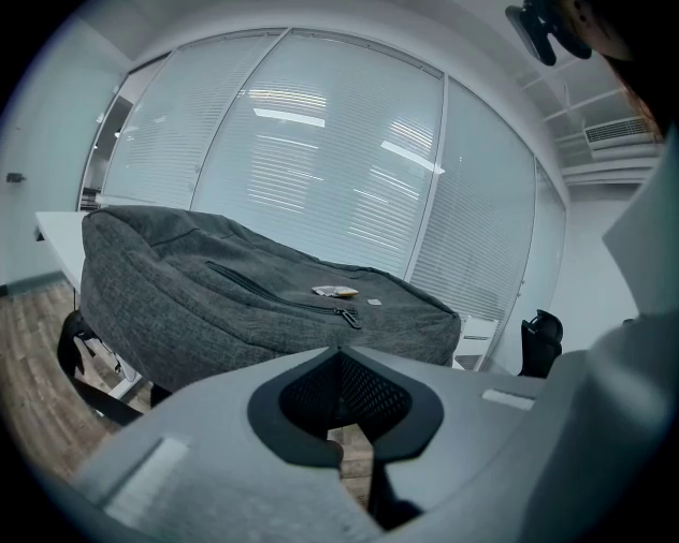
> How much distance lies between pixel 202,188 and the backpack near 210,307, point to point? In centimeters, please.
87.6 centimeters
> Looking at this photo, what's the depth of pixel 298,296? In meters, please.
0.187 meters
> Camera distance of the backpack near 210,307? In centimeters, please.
8.6 centimeters
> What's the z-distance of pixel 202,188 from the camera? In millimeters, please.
588 millimeters
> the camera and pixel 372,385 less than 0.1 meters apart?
yes
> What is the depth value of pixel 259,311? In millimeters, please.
116 millimeters
